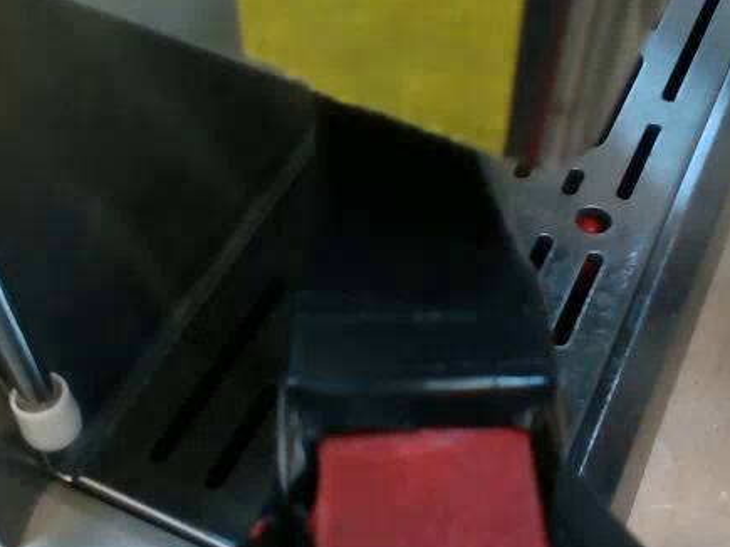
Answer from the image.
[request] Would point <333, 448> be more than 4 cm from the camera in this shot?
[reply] Yes.
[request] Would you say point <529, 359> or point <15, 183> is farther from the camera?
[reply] Point <15, 183>.
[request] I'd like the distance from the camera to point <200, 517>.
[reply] 24.5 cm.
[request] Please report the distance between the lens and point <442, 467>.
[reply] 8.6 cm.
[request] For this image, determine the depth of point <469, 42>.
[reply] 8.5 cm.
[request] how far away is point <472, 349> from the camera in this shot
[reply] 8.9 cm.
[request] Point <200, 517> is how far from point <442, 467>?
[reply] 17.1 cm.
